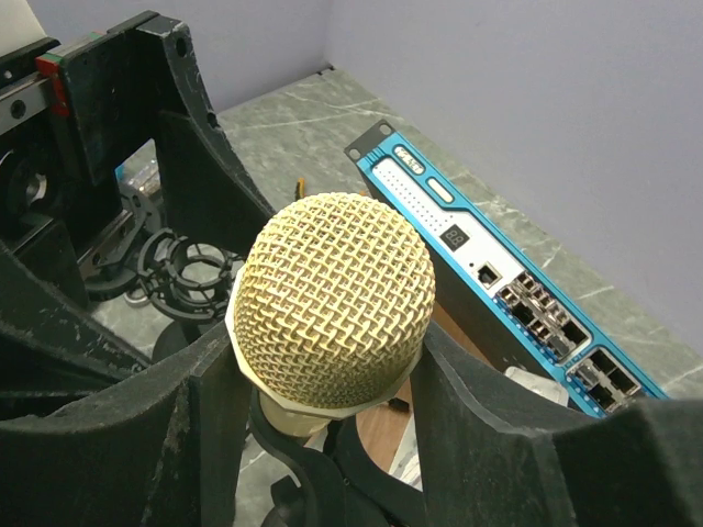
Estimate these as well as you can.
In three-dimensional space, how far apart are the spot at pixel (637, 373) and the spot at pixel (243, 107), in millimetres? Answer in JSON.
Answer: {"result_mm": 741}
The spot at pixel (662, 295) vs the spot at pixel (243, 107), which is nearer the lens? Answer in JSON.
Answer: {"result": "spot at pixel (662, 295)"}
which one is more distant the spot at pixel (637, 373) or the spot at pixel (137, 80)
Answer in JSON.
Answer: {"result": "spot at pixel (637, 373)"}
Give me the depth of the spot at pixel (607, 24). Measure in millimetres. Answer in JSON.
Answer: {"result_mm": 529}
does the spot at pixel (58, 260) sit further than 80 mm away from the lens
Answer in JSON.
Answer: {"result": true}
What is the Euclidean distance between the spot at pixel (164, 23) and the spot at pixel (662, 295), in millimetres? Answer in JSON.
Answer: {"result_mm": 680}
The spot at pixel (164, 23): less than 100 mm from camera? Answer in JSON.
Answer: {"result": false}
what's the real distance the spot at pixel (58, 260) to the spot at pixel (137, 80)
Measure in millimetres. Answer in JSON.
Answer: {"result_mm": 77}
